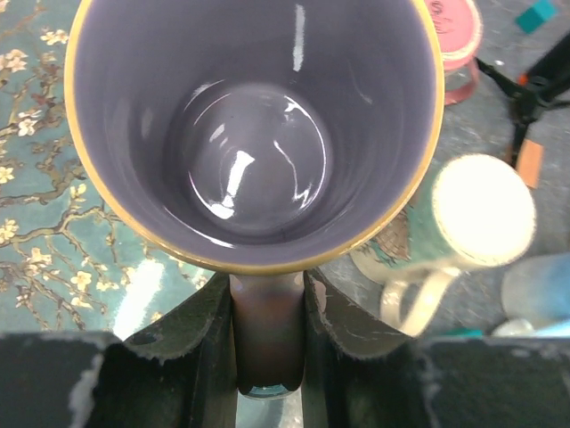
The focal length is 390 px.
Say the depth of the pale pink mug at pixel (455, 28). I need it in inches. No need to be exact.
12 inches
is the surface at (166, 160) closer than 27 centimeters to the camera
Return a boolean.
True
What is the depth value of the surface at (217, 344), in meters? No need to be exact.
0.08 meters
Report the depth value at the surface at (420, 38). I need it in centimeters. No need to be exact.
10 centimeters
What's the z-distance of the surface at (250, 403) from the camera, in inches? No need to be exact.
13 inches
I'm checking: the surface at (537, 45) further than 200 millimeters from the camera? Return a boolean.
True
